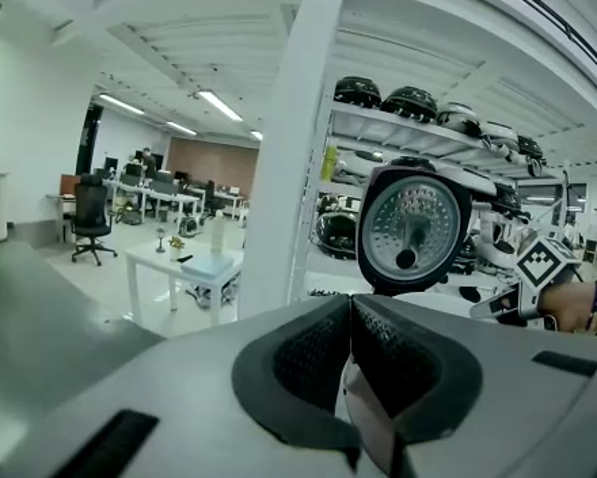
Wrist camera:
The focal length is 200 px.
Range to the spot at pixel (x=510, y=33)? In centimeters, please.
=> 46.7 centimeters.
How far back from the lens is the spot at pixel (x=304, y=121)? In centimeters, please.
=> The spot at pixel (x=304, y=121) sits about 83.6 centimeters away.
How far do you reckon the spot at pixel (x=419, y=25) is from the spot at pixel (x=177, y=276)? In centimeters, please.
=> Best guess: 235.3 centimeters.
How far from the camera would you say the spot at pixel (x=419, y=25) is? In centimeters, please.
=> Its depth is about 74.7 centimeters.
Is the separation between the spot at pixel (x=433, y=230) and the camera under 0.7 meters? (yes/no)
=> Yes
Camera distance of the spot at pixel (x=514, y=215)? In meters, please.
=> It's 0.858 meters away.
